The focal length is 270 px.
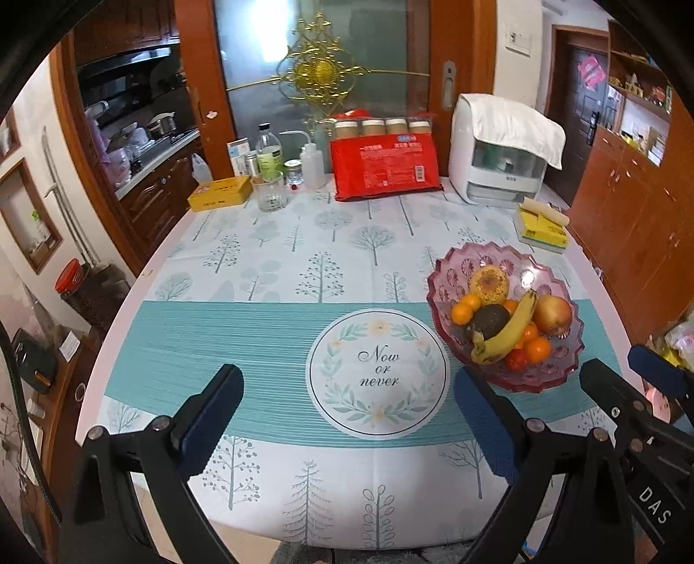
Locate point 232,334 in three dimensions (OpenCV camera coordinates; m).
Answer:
(-0.186, 0.067, 0.410)

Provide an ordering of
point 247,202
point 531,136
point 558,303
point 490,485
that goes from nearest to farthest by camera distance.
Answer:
point 490,485
point 558,303
point 531,136
point 247,202

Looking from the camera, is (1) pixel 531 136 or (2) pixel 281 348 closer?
(2) pixel 281 348

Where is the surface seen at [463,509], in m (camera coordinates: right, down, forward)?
(0.144, 0.263, 0.222)

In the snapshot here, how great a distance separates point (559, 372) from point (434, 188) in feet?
1.94

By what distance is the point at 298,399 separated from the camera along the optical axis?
338 mm

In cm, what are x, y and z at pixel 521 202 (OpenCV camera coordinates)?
(50.3, -26.1, 61.1)

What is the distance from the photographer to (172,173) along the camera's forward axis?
139.3 centimetres

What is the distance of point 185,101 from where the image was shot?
4.833 feet

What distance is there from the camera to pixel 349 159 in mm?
580

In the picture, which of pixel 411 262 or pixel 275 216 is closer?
pixel 411 262

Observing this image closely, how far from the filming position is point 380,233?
0.56m

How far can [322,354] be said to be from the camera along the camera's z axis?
0.38m

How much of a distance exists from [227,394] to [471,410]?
9.8 cm

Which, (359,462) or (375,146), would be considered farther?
(375,146)

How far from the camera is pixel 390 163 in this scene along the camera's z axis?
1.964 ft

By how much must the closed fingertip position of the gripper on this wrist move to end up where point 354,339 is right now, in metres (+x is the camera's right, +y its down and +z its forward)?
(0.014, 0.033, 0.267)

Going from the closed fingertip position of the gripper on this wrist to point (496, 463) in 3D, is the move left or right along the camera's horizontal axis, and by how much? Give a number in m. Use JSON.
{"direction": "right", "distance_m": 0.051}

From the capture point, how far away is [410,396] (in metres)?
0.33

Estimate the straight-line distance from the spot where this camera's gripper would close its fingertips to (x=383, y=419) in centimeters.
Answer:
23.0

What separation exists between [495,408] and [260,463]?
313mm

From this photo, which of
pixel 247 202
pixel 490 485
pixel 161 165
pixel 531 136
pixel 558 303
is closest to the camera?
pixel 490 485

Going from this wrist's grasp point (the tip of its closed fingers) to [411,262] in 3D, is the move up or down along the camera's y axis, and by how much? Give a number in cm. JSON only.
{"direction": "up", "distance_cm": 9.5}

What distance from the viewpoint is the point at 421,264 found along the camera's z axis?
494 millimetres

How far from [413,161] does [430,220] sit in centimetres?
17.0

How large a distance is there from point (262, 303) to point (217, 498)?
0.33 meters

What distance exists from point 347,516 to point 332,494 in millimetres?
35
